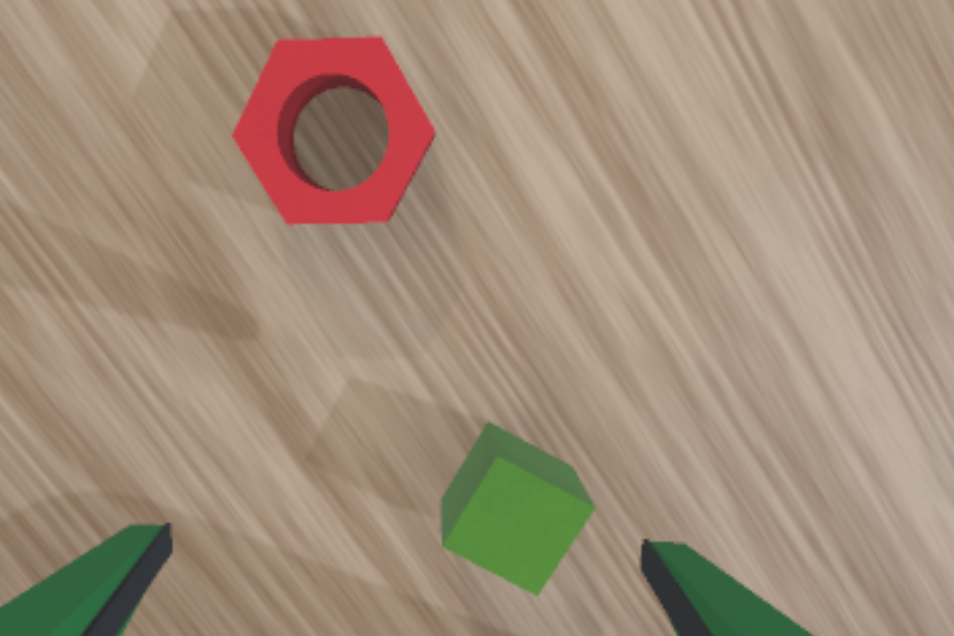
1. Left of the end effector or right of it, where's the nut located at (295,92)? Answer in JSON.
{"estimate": "left"}
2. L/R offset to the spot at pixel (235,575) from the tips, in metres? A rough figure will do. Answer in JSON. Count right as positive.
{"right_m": -0.05}
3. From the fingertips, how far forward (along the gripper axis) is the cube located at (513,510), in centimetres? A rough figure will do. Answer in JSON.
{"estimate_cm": 4}
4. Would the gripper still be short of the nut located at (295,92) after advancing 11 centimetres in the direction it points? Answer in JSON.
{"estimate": false}
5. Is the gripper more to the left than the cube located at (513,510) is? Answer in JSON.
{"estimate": true}
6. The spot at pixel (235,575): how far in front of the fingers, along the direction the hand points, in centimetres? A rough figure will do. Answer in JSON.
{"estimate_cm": 6}
